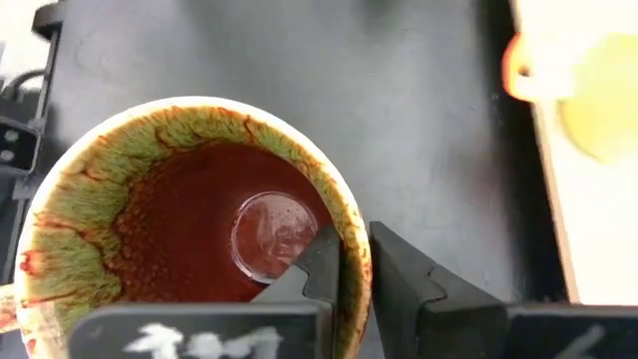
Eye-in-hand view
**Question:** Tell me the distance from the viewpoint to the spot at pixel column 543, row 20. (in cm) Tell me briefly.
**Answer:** Somewhere near 20.9 centimetres.

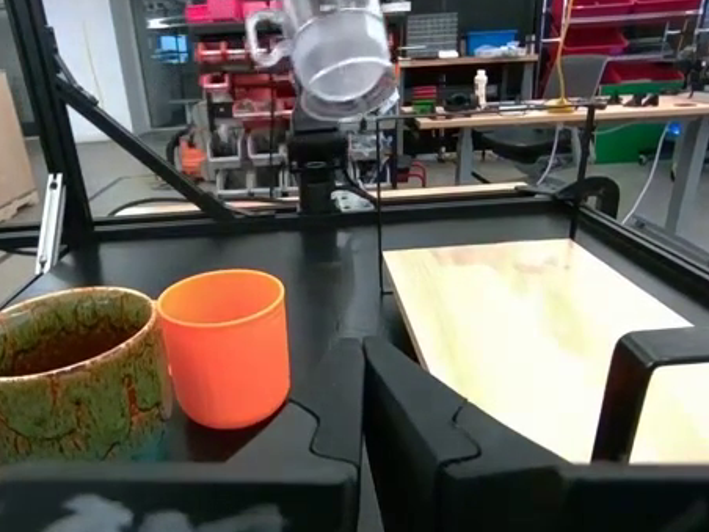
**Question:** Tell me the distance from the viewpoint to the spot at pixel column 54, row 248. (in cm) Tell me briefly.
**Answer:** Somewhere near 64.6 centimetres.

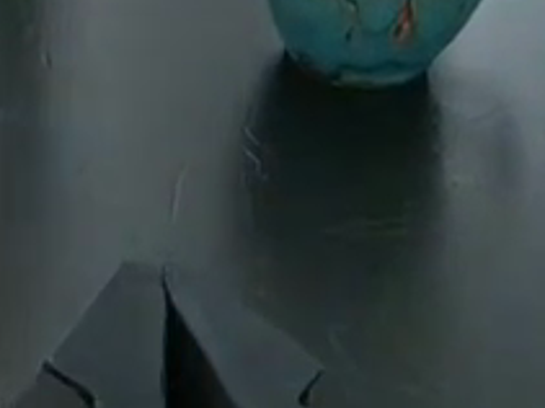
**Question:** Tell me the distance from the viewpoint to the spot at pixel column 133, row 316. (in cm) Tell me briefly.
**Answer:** Somewhere near 8.5 centimetres.

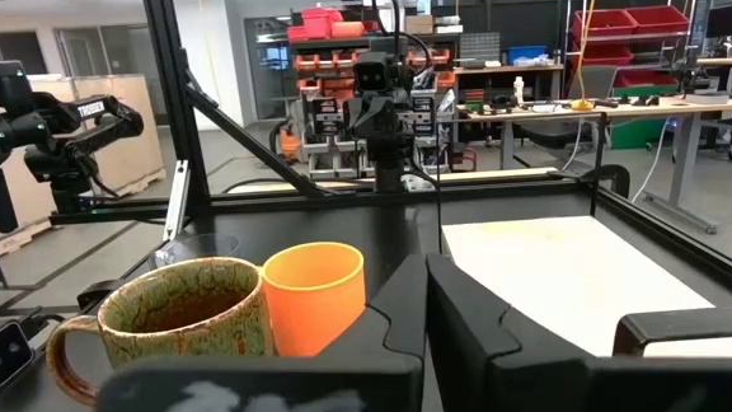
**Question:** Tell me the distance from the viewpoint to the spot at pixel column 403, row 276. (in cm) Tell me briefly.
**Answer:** Somewhere near 8.8 centimetres.

